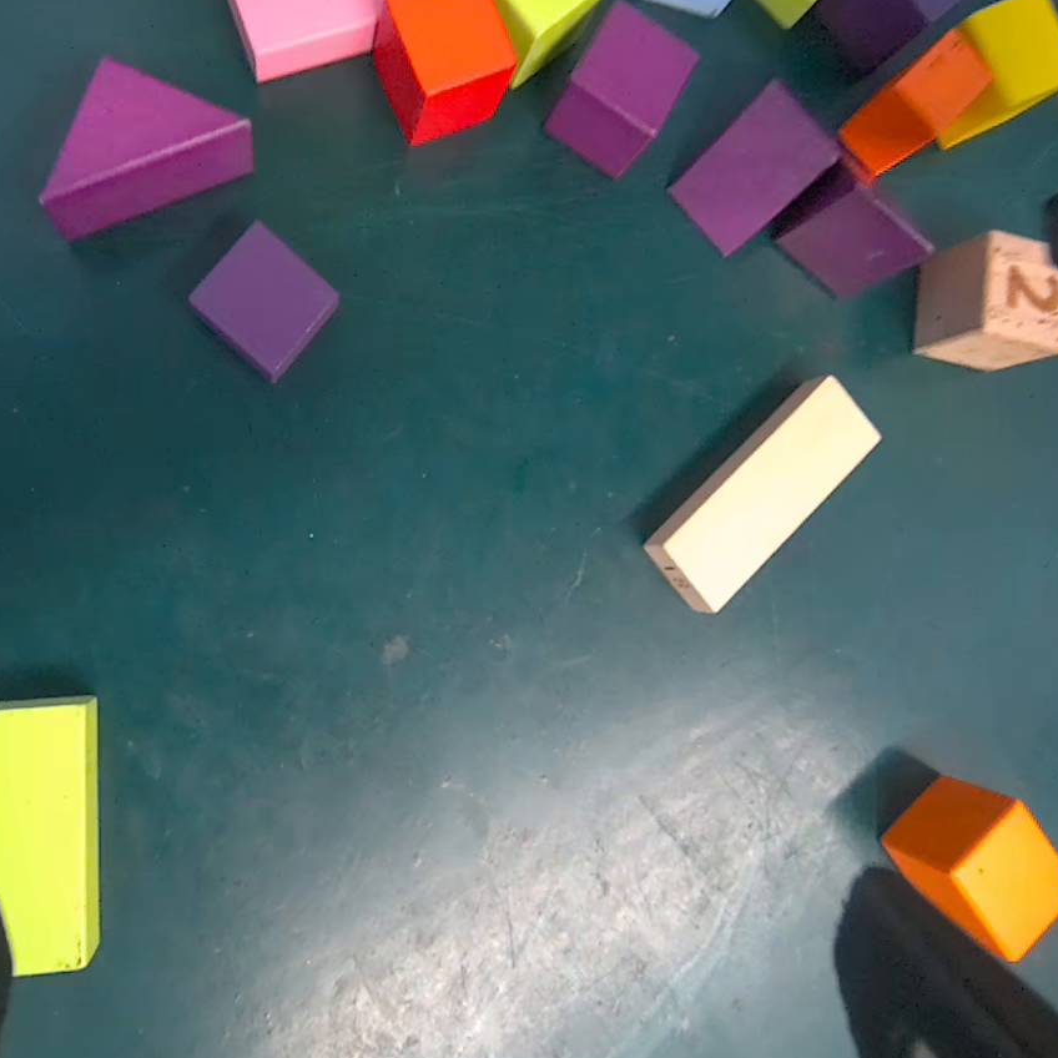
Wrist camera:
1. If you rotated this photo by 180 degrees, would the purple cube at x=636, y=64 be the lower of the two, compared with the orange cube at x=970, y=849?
yes
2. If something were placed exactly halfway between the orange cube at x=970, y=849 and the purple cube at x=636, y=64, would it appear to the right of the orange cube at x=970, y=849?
no
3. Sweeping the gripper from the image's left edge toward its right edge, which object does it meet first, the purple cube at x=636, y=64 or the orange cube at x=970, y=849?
the purple cube
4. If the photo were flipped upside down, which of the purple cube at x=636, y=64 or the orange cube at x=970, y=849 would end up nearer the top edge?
the orange cube
